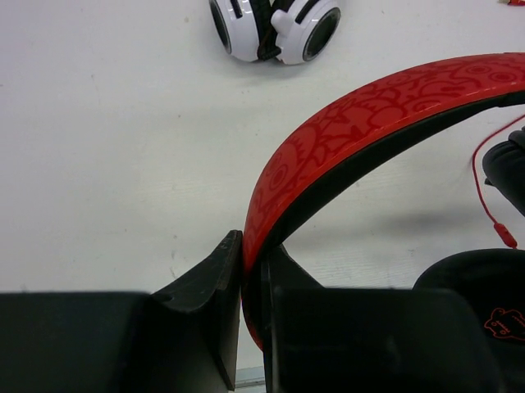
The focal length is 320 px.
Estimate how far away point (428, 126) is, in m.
0.084
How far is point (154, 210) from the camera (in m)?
0.400
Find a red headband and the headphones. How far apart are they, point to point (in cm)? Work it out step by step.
Red headband: pixel (432, 96), depth ≈ 8.1 cm
Headphones: pixel (289, 32), depth ≈ 34.1 cm
Gap across the image ≈ 15.4 cm
Depth gap = 34.1 - 8.1 = 26.0 cm
Distance = sqrt(gap across the image^2 + depth gap^2) = sqrt(15.4^2 + 26.0^2) = 30.2 cm
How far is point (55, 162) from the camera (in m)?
0.399
